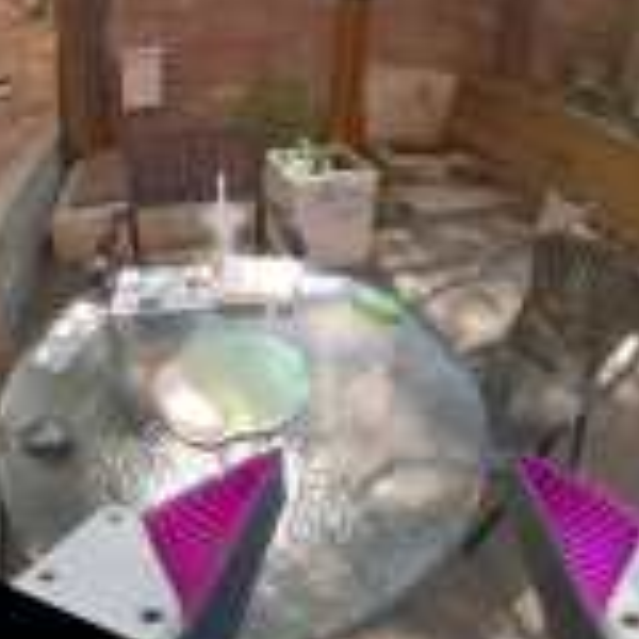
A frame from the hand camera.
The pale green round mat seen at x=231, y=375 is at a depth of 72.4 cm.
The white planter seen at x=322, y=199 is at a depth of 208.7 cm.
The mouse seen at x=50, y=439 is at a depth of 55.7 cm.
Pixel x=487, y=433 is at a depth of 64.7 cm.
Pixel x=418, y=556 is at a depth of 49.7 cm.
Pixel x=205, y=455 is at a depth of 60.4 cm.
